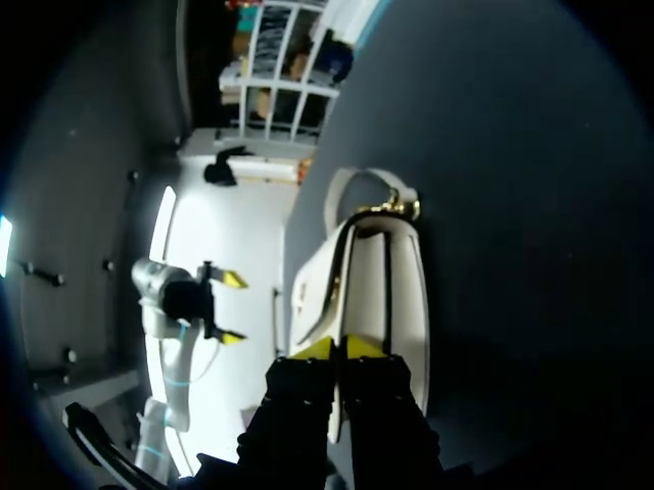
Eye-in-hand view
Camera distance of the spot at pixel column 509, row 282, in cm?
7.4
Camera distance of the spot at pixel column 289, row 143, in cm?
327.0
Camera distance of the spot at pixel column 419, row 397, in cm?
10.0
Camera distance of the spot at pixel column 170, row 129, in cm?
226.3
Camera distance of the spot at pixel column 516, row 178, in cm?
7.0
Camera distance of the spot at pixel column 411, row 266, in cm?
12.5
